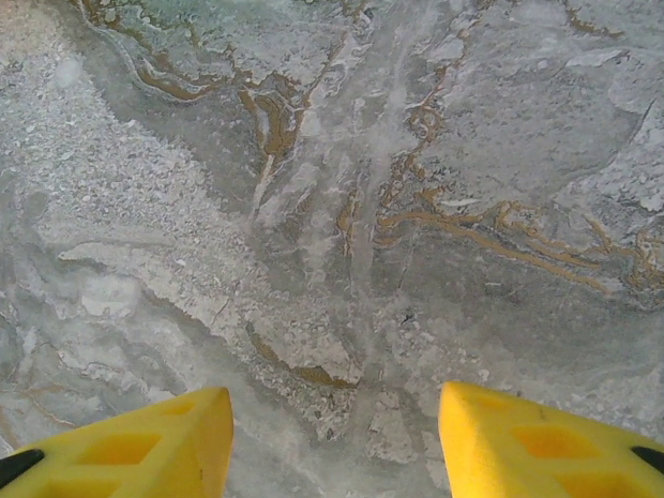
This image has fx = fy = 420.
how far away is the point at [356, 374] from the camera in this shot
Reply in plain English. It's roughly 0.13 meters from the lens.
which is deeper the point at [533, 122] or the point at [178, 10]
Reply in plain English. I think the point at [178, 10].
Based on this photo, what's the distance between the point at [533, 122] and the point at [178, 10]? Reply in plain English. The distance is about 0.13 meters.
